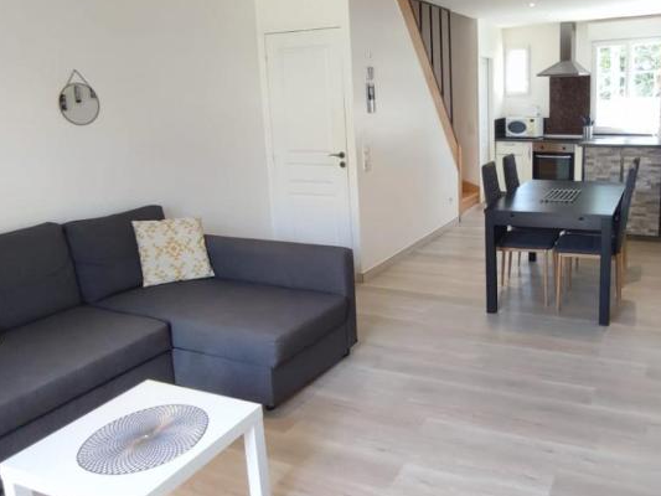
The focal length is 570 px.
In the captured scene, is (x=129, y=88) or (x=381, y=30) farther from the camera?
(x=381, y=30)

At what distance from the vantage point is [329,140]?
4.66 meters

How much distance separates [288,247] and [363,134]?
1494mm

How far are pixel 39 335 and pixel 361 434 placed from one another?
1.60m

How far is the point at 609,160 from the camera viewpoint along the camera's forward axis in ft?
17.8

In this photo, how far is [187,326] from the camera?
3119mm

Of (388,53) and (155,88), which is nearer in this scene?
(155,88)

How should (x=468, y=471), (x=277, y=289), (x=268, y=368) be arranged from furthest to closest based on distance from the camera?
(x=277, y=289) → (x=268, y=368) → (x=468, y=471)

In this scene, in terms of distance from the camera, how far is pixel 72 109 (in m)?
3.62

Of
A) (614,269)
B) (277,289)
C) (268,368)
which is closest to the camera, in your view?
(268,368)

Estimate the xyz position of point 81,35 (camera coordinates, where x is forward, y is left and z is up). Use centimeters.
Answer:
(361, 143, 126)

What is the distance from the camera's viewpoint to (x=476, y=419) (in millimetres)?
2712

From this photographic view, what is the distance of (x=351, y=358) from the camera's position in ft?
11.4

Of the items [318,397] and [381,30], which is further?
[381,30]

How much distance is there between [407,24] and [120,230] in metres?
3.13

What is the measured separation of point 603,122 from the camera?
24.5ft

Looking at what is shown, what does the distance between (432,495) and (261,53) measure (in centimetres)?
371

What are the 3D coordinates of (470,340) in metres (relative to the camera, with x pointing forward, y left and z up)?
(3.57, -0.89, -0.58)

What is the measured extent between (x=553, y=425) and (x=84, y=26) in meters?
3.42

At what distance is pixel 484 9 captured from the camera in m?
6.02

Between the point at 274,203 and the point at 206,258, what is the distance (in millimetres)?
1429

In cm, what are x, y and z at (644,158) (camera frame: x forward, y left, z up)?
(519, -309, 88)

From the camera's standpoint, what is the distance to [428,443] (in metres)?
2.58
